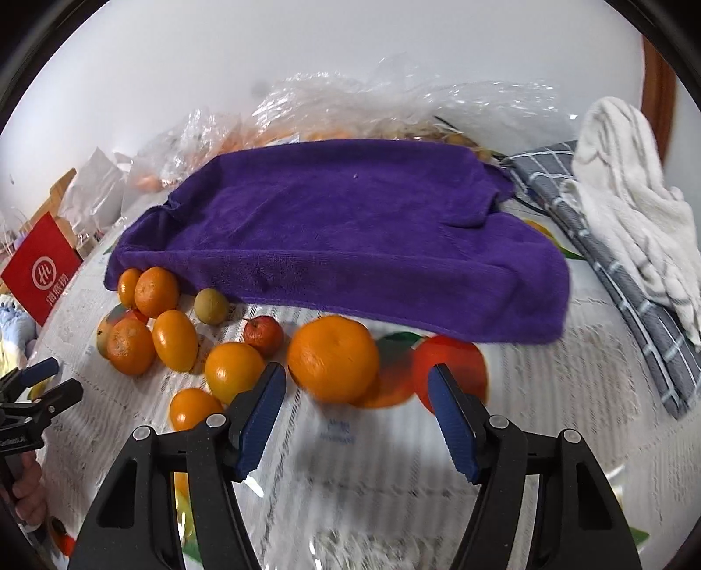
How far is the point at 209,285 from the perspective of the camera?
168mm

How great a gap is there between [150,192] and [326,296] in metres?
0.44

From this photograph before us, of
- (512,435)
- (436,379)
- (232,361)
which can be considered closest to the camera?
(512,435)

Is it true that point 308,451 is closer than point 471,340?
Yes

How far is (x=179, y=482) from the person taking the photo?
0.312 ft

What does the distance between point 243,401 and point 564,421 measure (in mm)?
158

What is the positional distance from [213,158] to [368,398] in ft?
1.16

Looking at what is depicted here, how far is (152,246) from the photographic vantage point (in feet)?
0.70

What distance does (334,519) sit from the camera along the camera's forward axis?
91 millimetres

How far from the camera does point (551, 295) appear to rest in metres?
0.13

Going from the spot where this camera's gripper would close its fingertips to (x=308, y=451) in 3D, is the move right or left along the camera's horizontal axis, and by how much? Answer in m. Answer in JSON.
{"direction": "left", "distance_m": 0.024}

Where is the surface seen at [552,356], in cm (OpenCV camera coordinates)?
(12.0, 3.5, 13.0)

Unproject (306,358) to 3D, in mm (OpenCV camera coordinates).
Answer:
(-22, 26, 114)

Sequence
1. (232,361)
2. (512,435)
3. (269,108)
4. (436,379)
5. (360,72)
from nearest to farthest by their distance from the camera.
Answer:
(512,435)
(436,379)
(232,361)
(360,72)
(269,108)

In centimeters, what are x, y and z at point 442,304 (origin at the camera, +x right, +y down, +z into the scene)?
(4.7, 0.3, 14.1)

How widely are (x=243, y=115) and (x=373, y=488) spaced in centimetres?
48.8

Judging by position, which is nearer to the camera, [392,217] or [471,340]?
[471,340]

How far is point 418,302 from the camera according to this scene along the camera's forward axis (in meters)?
0.14

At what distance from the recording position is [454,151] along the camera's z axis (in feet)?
0.81

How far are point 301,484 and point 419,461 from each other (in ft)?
0.18

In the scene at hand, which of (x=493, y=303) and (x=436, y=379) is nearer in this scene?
(x=436, y=379)

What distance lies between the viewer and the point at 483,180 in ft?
0.66

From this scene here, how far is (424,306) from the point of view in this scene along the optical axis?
5.71 inches

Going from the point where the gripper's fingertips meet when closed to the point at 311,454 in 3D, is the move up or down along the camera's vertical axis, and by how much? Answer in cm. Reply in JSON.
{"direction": "down", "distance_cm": 3.8}

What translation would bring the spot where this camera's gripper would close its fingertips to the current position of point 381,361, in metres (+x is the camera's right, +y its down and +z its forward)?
(0.013, -0.003, 0.013)

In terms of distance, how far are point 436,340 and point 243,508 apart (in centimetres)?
13.8

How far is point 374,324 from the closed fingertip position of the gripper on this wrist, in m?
0.04
